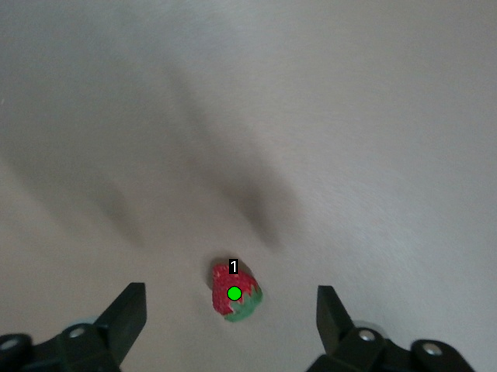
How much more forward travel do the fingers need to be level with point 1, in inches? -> 1 inch
